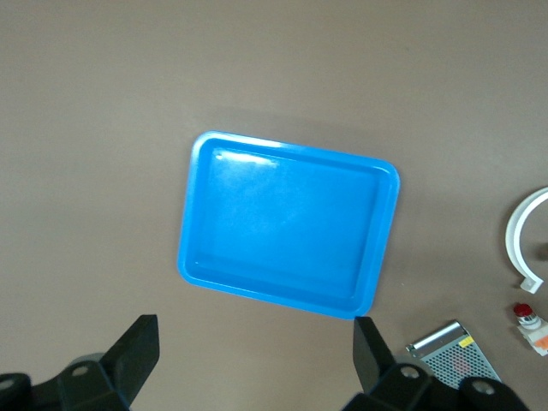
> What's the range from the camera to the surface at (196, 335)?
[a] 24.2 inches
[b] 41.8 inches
[a] 24.2 inches
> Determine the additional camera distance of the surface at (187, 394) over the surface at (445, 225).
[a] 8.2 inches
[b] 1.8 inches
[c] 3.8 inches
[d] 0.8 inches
[c] 3.8 inches
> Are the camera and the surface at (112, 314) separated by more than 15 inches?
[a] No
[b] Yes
[b] Yes
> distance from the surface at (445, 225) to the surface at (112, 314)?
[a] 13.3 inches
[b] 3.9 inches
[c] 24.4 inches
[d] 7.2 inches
[c] 24.4 inches
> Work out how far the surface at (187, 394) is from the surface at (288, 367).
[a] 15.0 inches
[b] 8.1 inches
[b] 8.1 inches
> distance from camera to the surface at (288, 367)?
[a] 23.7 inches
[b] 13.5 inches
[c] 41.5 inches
[a] 23.7 inches
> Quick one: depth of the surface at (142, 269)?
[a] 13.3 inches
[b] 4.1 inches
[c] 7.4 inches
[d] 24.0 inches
[d] 24.0 inches
